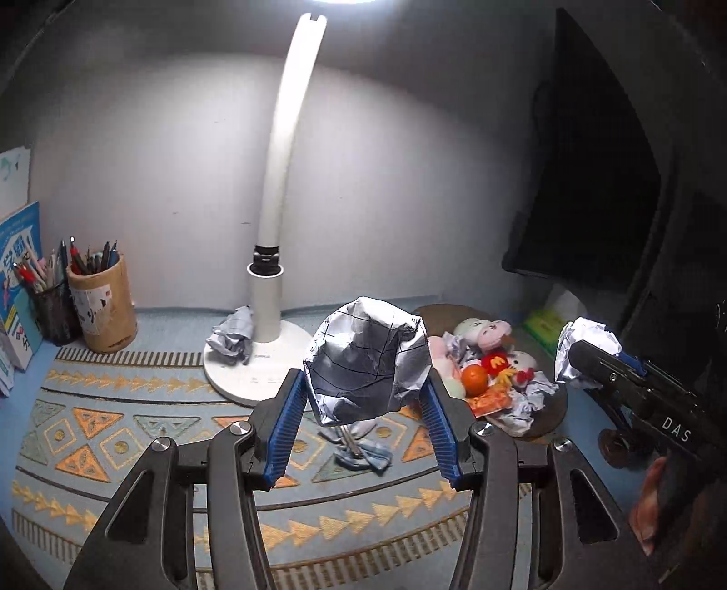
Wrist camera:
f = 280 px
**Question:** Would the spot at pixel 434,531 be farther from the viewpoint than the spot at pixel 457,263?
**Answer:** No.

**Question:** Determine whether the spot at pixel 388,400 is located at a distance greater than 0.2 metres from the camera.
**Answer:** No.

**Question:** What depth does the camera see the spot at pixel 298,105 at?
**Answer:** 0.228 metres.

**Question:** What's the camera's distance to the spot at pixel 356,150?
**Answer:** 0.349 metres.

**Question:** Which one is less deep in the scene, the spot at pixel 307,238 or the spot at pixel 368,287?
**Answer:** The spot at pixel 307,238.

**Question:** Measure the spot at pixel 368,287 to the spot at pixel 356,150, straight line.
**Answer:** 0.228 metres.

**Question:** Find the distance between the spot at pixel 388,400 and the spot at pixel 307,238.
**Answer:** 0.330 metres.

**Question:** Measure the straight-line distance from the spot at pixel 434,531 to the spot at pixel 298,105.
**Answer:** 0.449 metres.

